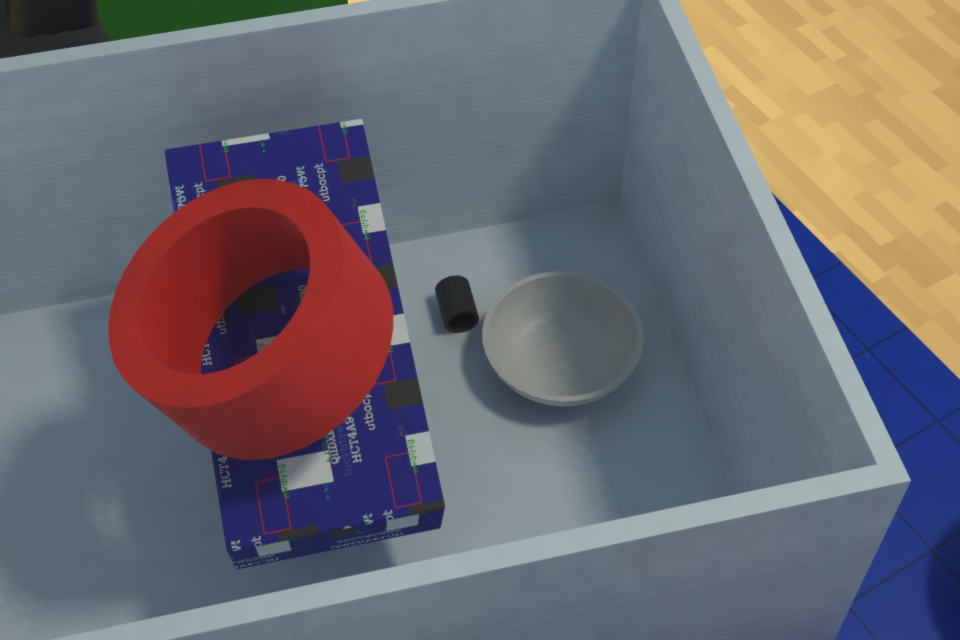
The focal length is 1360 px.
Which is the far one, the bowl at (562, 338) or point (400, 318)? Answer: the bowl at (562, 338)
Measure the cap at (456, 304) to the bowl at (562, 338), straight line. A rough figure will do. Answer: 59 mm
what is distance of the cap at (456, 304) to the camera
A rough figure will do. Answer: 717 mm
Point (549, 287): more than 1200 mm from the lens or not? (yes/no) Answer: no
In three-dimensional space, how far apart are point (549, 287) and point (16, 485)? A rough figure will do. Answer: 290 mm
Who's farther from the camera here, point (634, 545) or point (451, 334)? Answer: point (451, 334)
